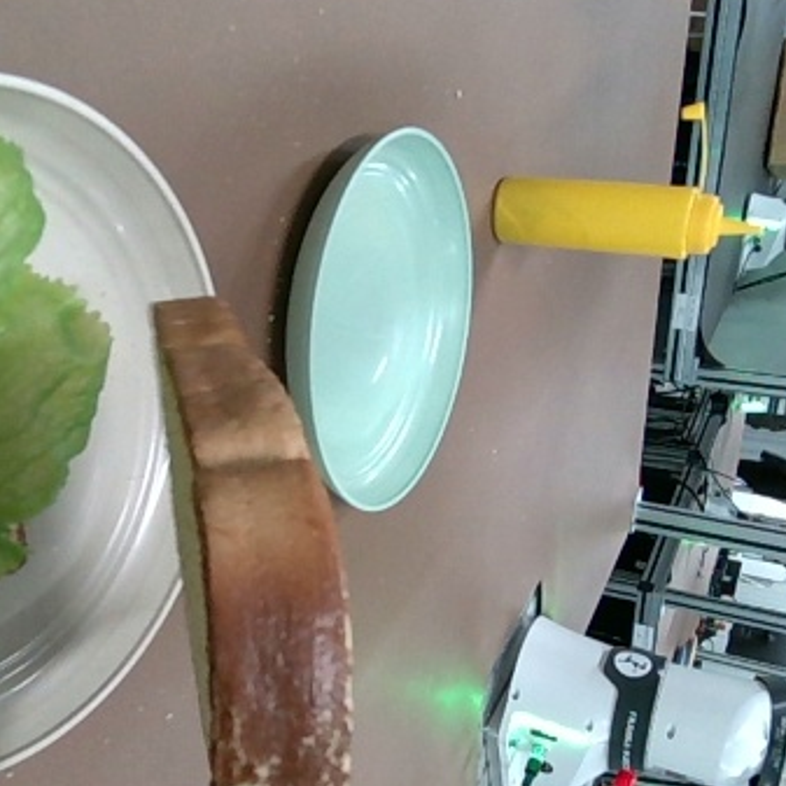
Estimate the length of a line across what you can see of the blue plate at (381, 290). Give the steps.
Actual size: about 19.6 cm
Edge pixels: (357, 506), (399, 128)
Size in pixels = sqrt((399 - 357)^2 + (506 - 128)^2) = 380 px
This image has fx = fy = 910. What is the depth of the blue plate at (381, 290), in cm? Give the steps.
Depth = focal length * actual size / size in pixels = 910 * 19.6 / 380 = 46.9 cm
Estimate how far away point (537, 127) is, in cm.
71.8
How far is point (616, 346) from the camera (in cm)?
119.6
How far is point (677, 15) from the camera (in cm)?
116.3
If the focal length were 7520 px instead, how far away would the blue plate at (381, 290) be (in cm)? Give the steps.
Depth = focal length * actual size / size in pixels = 7520 * 19.6 / 380 = 387.9 cm
